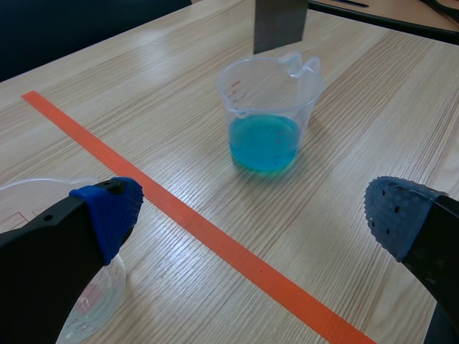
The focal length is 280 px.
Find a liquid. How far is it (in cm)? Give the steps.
Position in the image: (263, 140)
Opposite edges: (229, 142), (298, 142)
Apparent size = 298 - 229 = 69 px
Real size ≈ 6.7 cm
Depth = focal length · real size / apparent size = 280 · 6.7 / 69 = 27.2 cm
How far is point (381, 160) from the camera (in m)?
0.298
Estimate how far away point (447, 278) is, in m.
0.078
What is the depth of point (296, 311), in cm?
20.4
